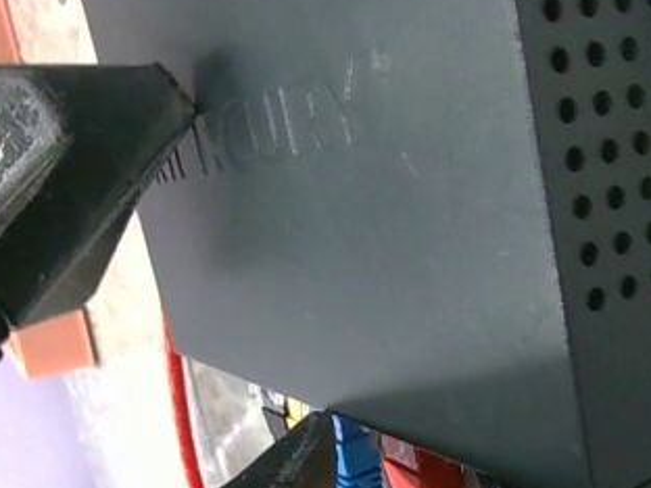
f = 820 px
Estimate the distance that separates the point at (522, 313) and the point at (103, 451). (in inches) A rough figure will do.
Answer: 22 in
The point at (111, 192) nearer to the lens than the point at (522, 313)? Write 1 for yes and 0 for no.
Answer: 0
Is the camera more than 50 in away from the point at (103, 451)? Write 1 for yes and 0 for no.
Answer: 0
